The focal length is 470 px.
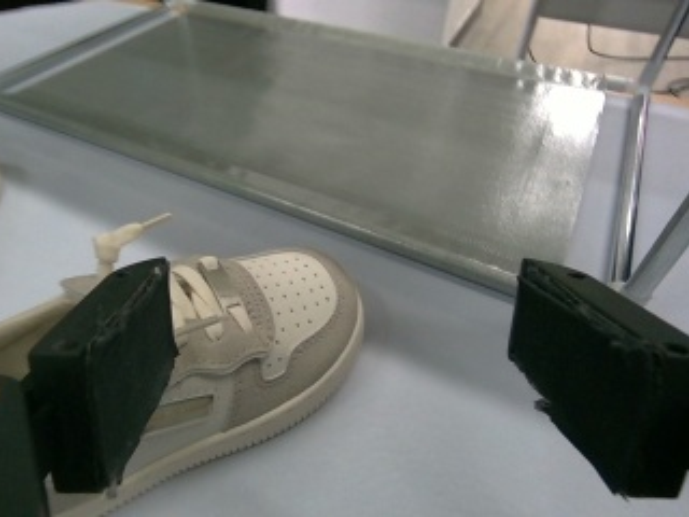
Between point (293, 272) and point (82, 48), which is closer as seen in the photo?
point (293, 272)

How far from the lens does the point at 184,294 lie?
0.529 feet

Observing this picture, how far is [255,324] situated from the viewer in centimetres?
16.8

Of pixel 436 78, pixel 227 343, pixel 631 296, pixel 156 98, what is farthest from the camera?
pixel 436 78

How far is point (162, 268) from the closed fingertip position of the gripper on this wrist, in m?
0.04

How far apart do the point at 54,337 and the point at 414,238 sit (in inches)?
8.65

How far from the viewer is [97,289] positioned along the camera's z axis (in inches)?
3.10

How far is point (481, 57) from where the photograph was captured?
0.43m

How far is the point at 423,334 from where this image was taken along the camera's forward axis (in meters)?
0.22

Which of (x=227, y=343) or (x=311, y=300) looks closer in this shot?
(x=227, y=343)

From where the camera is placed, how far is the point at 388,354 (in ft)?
0.71

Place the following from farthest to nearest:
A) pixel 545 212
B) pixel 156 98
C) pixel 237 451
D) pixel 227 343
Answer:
pixel 156 98
pixel 545 212
pixel 237 451
pixel 227 343

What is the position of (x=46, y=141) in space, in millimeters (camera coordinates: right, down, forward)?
(-218, -86, 322)

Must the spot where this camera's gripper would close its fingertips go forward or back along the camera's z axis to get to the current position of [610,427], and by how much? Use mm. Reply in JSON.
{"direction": "back", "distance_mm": 40}

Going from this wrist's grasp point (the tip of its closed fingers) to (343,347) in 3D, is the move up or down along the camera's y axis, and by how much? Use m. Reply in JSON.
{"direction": "down", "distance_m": 0.030}

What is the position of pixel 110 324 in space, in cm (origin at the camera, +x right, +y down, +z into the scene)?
(-3.5, 1.0, 6.8)

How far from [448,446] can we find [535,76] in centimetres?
33.9

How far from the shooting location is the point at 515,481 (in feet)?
0.59

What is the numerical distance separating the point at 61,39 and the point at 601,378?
1.796 feet

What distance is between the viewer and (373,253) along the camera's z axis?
0.26 m

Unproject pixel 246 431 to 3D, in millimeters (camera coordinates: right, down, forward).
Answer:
(-36, 64, 171)

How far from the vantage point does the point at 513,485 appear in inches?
7.06

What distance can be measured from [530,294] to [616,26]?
1911 millimetres

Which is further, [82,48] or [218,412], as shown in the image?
[82,48]

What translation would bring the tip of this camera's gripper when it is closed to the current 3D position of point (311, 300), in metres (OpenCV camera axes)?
(-0.012, 0.011, 0.078)

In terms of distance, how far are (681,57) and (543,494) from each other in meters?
2.50

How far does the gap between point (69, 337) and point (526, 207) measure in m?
0.27
